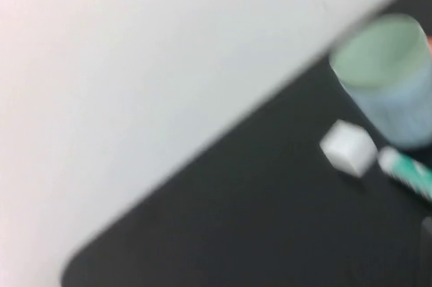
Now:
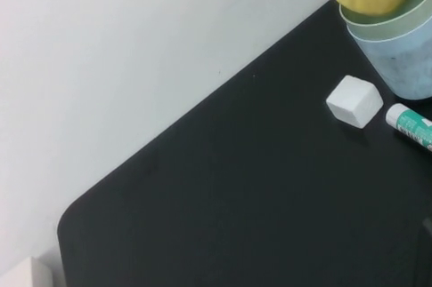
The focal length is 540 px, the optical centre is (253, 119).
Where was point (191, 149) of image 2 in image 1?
[192, 197]
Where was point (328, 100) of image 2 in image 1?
[324, 148]
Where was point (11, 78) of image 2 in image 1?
[17, 133]
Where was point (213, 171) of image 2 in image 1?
[213, 218]
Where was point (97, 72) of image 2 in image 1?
[100, 124]
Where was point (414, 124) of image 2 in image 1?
[408, 172]
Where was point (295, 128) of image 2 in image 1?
[293, 175]
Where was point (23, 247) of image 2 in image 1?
out of view
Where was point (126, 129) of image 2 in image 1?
[128, 177]
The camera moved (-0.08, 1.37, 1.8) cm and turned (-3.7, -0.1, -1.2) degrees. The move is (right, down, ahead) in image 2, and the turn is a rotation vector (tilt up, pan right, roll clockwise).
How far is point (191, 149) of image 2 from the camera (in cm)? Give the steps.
Match in image 1: (192, 197)
Lens distortion: small
Without the rotation = (192, 197) rotated by (3.7, 0.1, 1.2) degrees = (192, 160)
Shift in y = 160 - 149 = 11 px
Pixels from centre = 160 - 119 = 41 px
Depth = (focal length * move down - pixels from centre * move ahead) / shift = (540 * 1.37 - 41 * 1.8) / 11 = (739.8 - 73.8) / 11 = 666 / 11 = 60.5 cm
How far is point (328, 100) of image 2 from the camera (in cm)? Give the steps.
Match in image 1: (324, 148)
Lens distortion: small
Without the rotation = (324, 148) rotated by (3.7, 0.1, 1.2) degrees = (325, 115)
Shift in y = 115 - 100 = 15 px
Pixels from centre = 115 - 119 = -4 px
Depth = (focal length * move down - pixels from centre * move ahead) / shift = (540 * 1.37 - (-4) * 1.8) / 15 = (739.8 - (-7.2)) / 15 = 747 / 15 = 49.8 cm
